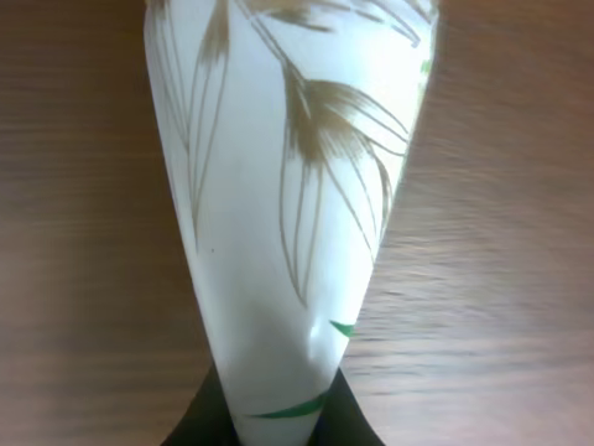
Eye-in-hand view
For the surface at [14, 162] versus the surface at [467, 131], the deeper object is the surface at [467, 131].
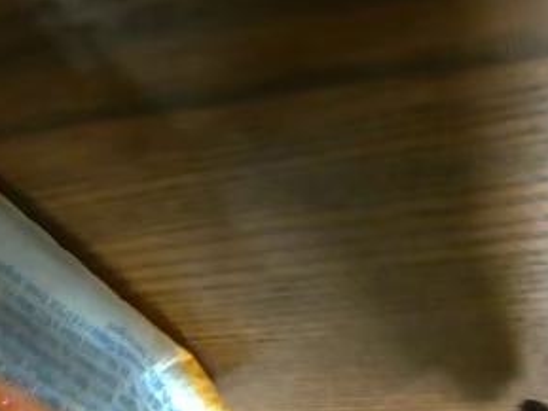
For the surface at [342, 370] versus the surface at [296, 99], the deeper object is the surface at [342, 370].
